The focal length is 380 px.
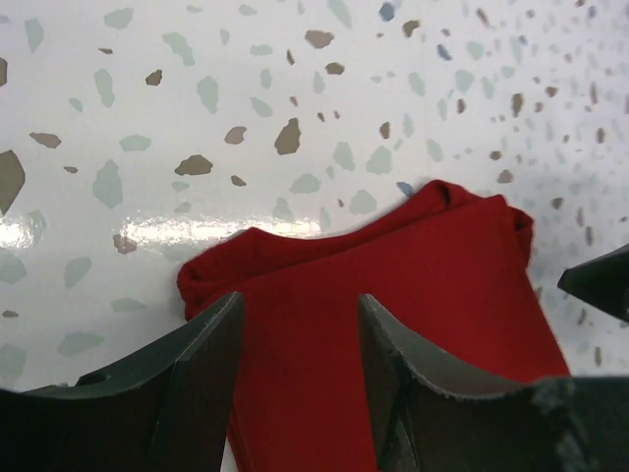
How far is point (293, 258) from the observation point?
215mm

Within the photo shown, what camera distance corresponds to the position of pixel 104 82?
181 millimetres

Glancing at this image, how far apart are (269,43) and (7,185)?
152 mm

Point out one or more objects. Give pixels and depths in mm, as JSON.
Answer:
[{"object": "red shirt", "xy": [393, 285], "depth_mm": 238}]

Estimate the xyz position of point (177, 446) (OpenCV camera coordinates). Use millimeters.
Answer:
(-29, 42, 77)

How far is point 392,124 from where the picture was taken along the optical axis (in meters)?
0.27

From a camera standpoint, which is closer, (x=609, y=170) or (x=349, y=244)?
(x=349, y=244)

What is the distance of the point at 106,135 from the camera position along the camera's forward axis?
18.0 centimetres

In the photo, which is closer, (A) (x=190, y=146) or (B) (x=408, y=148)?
(A) (x=190, y=146)

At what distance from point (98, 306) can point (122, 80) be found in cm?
10.9

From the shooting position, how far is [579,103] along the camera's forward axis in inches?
15.12

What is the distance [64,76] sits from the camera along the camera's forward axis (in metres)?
0.17

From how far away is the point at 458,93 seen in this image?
0.980ft

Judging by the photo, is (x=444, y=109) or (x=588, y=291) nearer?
(x=588, y=291)

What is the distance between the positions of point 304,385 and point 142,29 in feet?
0.66

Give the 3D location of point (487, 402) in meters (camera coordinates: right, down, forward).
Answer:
(0.019, 0.018, 0.042)

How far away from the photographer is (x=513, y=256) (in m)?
0.28

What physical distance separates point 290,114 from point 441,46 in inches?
5.88
